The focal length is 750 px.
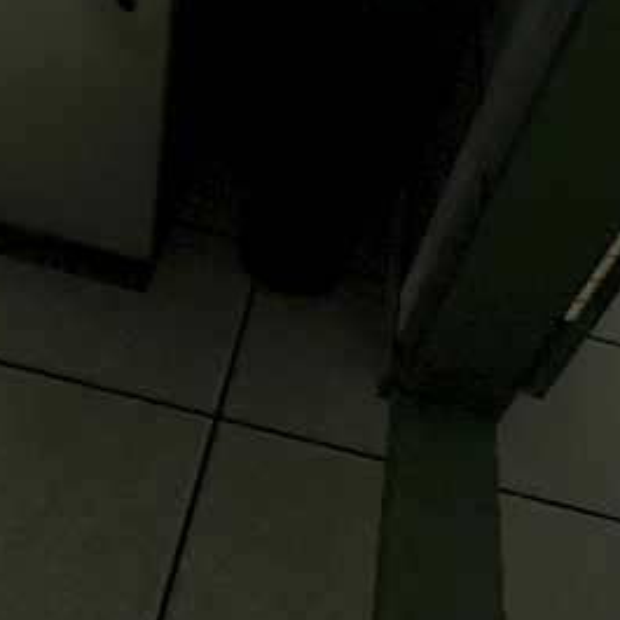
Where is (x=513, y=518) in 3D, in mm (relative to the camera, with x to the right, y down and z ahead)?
(357, 372, 1272)

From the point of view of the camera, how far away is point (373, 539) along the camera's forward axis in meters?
1.17

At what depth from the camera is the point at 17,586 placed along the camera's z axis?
3.23 ft

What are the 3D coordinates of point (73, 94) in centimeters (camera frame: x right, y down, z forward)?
(-36, -31, 119)

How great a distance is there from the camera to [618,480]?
140 centimetres

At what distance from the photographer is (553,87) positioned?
39.7 inches

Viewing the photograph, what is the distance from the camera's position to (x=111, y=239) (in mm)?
1354

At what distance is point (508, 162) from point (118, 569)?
80cm

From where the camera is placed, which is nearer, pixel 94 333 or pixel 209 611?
pixel 209 611

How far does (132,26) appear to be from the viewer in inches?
43.9

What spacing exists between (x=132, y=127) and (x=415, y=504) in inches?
29.5

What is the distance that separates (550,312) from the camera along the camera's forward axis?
4.03 ft

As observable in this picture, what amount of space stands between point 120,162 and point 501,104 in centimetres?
59

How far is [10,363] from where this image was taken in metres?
1.27

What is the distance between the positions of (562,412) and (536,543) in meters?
0.34

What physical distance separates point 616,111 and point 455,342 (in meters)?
0.44

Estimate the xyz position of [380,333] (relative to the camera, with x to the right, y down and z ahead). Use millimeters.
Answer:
(144, 60, 1549)

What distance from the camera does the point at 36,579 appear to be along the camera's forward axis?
39.3 inches

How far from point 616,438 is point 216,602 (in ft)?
2.92
